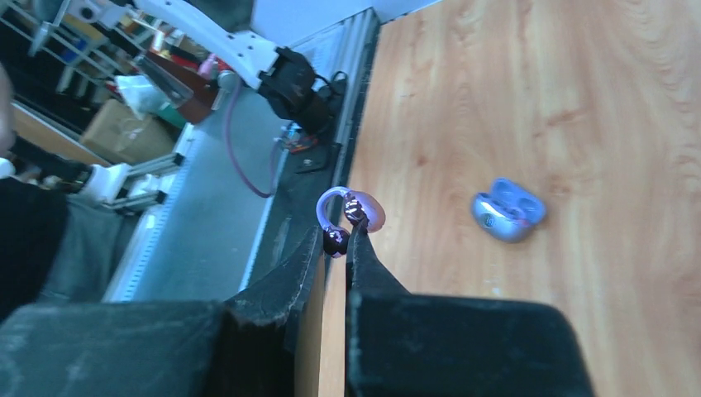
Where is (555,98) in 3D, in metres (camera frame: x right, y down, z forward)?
(0.245, -0.116, 0.413)

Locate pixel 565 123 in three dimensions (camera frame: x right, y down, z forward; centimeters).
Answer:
(24.3, -8.1, 39.2)

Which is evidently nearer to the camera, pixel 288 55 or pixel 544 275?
pixel 544 275

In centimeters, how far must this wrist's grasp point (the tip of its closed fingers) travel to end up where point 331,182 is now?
41.8

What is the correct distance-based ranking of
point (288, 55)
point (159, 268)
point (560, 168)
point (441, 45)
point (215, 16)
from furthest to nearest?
point (159, 268) → point (441, 45) → point (288, 55) → point (215, 16) → point (560, 168)

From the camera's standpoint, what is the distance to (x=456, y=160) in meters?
0.448

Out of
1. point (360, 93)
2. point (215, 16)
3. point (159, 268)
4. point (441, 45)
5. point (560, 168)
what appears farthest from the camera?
point (159, 268)

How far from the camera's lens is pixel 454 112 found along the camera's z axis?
0.488 meters

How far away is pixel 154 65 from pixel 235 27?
50.4 cm

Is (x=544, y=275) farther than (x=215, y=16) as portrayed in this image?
No

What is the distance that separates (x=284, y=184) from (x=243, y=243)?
124mm

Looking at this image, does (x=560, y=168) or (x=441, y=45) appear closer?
(x=560, y=168)

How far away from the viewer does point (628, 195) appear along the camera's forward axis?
0.325 meters

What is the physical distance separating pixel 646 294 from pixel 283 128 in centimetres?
59.9

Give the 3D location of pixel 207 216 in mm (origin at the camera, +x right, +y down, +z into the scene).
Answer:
(-282, 40, 719)

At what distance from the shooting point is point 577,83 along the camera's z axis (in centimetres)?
40.7

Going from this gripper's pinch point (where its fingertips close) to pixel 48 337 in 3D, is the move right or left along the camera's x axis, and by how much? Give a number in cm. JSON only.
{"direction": "left", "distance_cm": 2.1}

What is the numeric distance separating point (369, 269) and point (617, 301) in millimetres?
302

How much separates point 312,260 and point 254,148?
26.55 inches

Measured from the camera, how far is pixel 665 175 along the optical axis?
31.7 cm

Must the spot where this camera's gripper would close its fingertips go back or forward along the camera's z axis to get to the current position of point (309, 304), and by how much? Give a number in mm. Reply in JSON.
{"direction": "back", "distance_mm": 71}

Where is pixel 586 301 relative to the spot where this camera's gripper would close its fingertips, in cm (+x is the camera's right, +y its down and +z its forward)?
(21.4, 7.3, 15.6)

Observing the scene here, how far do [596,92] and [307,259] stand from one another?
42.6 centimetres

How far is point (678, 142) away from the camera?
0.323 m

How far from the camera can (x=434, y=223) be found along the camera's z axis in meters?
0.424

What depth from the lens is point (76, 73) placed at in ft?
11.806

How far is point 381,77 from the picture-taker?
0.618 metres
